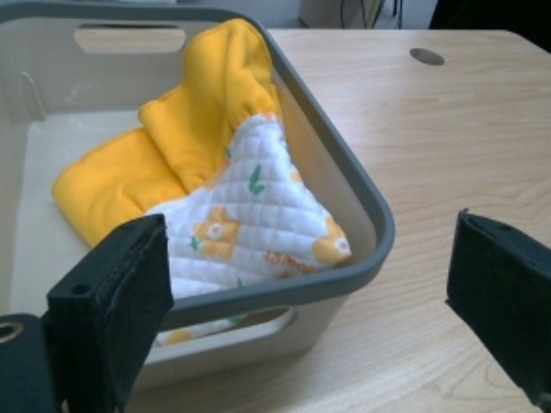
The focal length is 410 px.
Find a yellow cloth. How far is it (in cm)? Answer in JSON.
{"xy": [157, 162], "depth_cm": 26.4}
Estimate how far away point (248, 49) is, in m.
0.25
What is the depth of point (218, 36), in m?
0.24
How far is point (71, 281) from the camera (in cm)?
6.8
